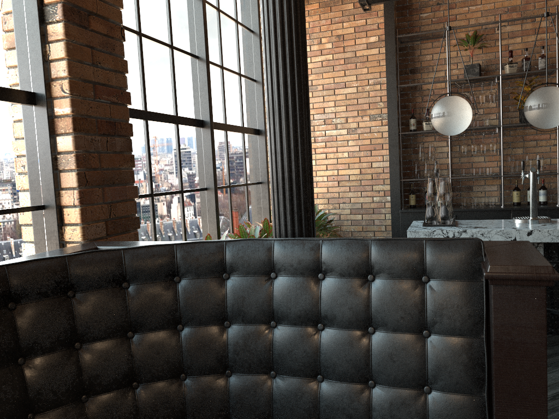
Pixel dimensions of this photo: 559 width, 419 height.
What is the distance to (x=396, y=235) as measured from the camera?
598 centimetres

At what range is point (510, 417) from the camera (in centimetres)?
142

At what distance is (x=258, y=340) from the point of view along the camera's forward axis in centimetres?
173

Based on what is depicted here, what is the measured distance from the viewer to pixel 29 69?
2378 millimetres

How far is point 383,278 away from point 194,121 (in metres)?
2.63

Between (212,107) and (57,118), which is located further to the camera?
(212,107)

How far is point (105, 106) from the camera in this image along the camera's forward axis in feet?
8.47

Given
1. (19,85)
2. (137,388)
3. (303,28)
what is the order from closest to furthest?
1. (137,388)
2. (303,28)
3. (19,85)

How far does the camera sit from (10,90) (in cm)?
225

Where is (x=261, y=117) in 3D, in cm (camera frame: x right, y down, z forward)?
(-19, -97, 511)

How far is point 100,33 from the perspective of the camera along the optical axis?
2.57 meters

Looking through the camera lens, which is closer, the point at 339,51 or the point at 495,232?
the point at 495,232

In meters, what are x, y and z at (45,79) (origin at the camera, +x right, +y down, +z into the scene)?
(-1.14, -0.63, 2.36)

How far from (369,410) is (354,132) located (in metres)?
4.79

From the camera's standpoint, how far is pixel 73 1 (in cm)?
238

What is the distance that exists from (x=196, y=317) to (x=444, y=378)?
864 millimetres

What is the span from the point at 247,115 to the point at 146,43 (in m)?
1.69

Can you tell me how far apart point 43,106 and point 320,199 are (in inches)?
168

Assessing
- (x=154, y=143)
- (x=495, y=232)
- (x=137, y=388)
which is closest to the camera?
(x=137, y=388)

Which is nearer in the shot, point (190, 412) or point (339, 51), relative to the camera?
point (190, 412)

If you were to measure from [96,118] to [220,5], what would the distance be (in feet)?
7.59

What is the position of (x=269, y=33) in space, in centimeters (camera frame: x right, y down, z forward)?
(-4, -78, 214)

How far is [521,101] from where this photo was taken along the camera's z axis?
5.52 m
